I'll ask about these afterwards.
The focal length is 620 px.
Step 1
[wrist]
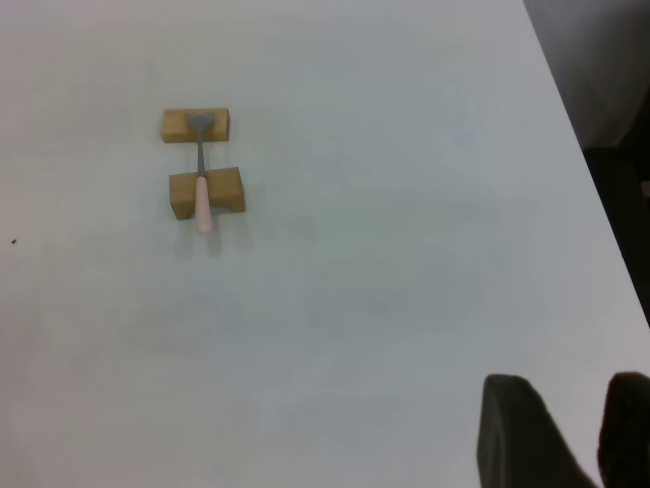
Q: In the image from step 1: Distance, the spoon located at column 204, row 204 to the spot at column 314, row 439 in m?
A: 0.214 m
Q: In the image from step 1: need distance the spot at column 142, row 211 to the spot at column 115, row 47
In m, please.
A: 0.222 m
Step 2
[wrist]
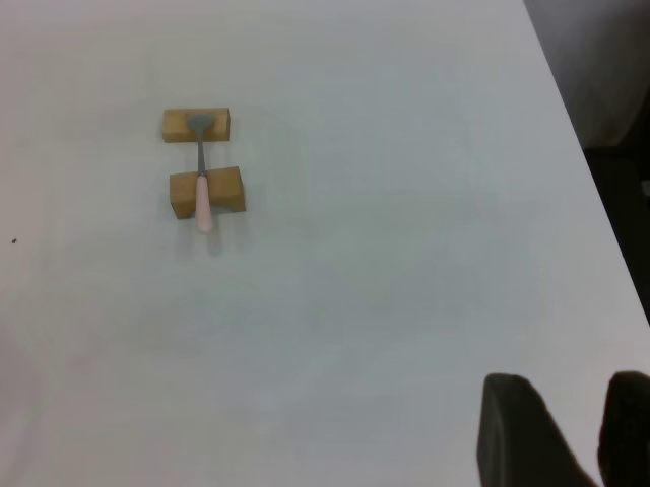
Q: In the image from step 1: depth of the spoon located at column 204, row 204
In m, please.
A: 0.527 m
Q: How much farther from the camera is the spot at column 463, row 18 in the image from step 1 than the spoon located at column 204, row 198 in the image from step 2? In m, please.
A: 0.179 m
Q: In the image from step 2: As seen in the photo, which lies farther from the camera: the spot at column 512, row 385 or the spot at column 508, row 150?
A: The spot at column 508, row 150
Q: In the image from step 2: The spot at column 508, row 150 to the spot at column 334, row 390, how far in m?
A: 0.298 m
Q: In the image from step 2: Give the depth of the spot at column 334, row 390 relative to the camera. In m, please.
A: 0.482 m
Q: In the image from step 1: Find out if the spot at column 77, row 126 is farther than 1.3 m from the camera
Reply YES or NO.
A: NO
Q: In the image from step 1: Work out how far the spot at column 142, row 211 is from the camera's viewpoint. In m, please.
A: 0.564 m
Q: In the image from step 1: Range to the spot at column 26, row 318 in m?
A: 0.507 m
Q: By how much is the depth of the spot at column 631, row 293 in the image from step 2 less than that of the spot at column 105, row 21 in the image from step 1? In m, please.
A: 0.161 m
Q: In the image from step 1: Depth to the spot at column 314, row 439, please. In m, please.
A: 0.464 m
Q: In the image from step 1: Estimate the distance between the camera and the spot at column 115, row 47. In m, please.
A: 0.672 m
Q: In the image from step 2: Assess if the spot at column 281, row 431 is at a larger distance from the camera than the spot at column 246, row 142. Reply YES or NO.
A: NO
